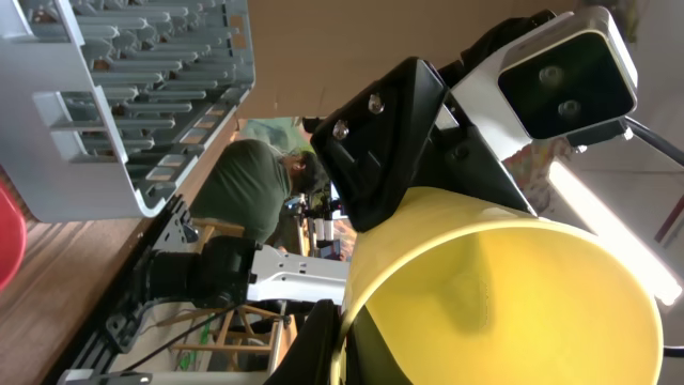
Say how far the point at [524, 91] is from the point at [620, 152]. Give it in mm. 2666
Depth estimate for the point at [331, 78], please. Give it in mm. 831
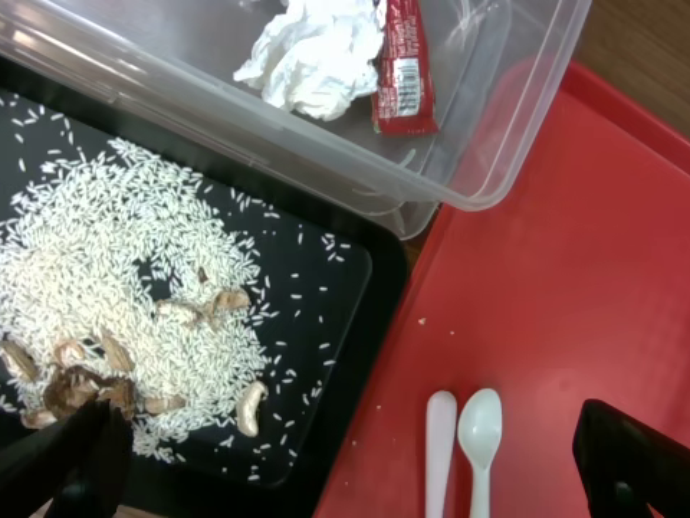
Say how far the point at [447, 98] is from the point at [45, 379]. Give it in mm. 296
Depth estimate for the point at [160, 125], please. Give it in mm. 257
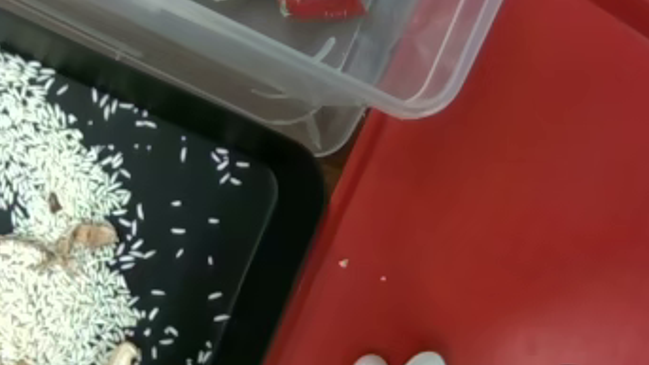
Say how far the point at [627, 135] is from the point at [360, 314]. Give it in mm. 193
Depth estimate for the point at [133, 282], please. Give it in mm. 279
